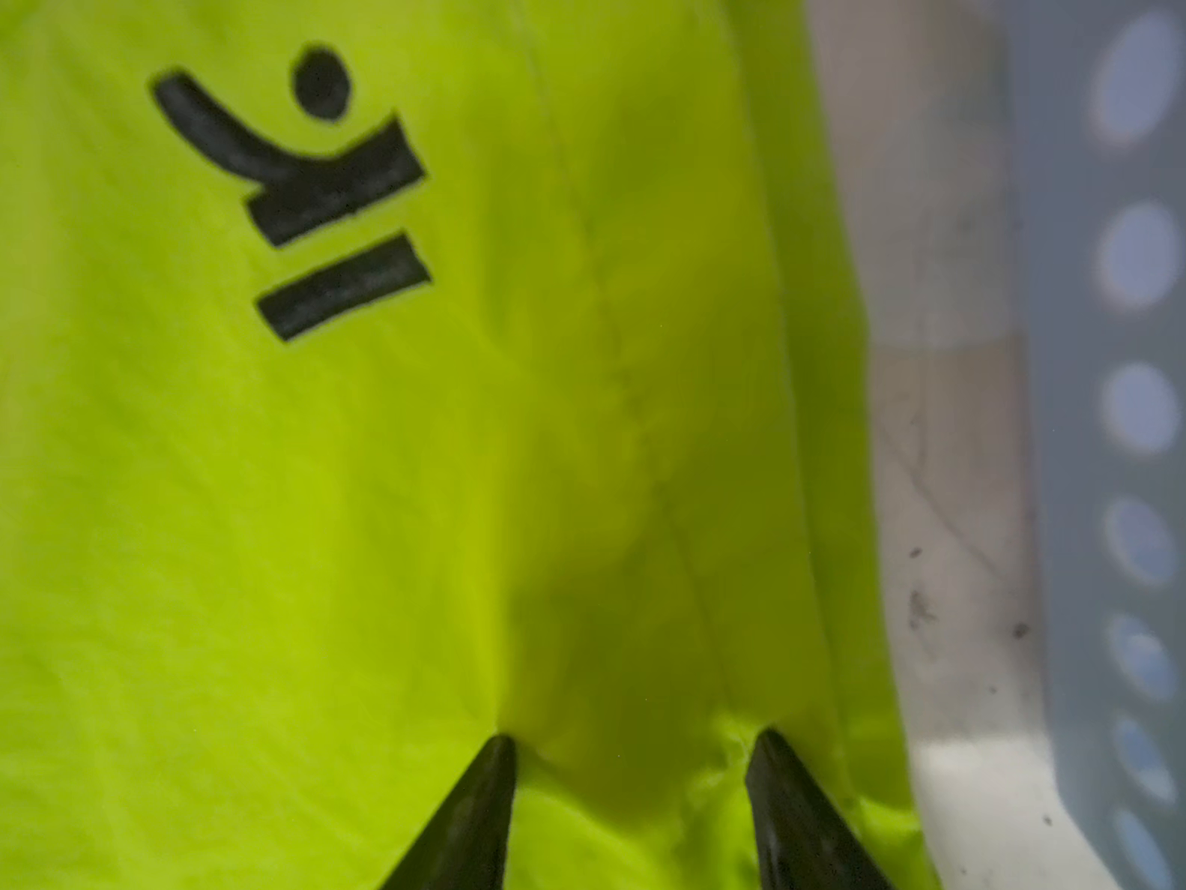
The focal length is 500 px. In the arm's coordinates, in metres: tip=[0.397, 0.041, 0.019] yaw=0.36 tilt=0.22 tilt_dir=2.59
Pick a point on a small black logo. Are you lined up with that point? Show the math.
Small black logo: pixel (299, 185)
Spot straight below the gripper: (628, 761)
Gap right in the image ≈ -0.048 m
Gap up in the image ≈ 0.092 m
Image right, in the arm's axes = (cos(yaw), sin(yaw)) = (cos(0.36), sin(0.36)) = (0.936, 0.352)
Image up, in the arm's axes = (-sin(yaw), cos(yaw)) = (-0.352, 0.936)
Move = gap right * image right + gap up * image up = -0.048 * (0.936, 0.352) + 0.092 * (-0.352, 0.936) = (-0.077, 0.069) m
New position = tip + move = (0.397, 0.041) + (-0.077, 0.069) = (0.320, 0.110) m
Distance to move = sqrt((-0.077)^2 + 0.069^2) = 0.103 m
Lined up (within 0.02 m)? 0.103 >= 0.02, so no
